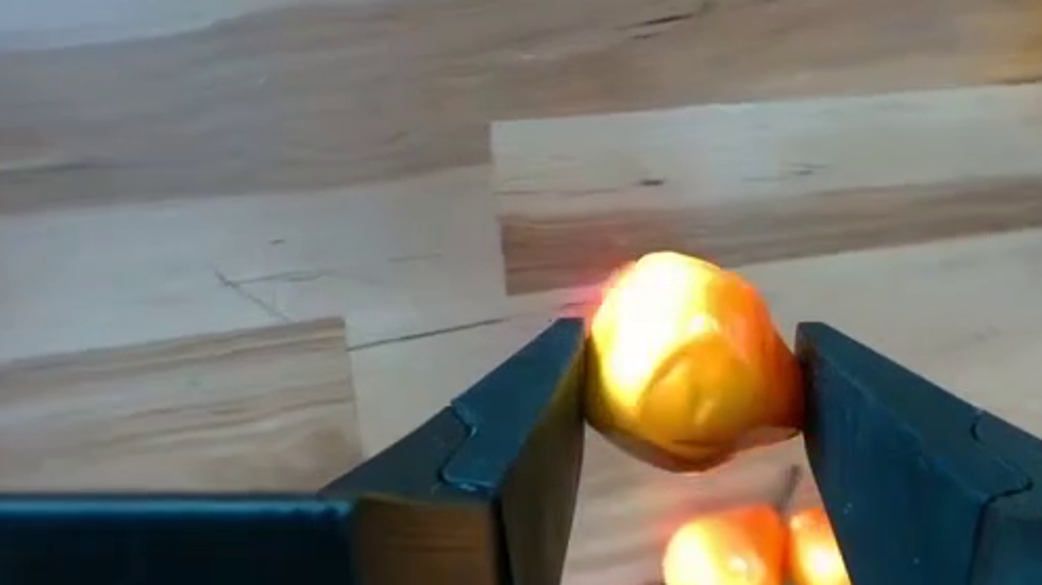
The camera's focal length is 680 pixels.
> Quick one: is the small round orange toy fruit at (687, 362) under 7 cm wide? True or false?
true
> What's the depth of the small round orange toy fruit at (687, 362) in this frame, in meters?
0.084 m
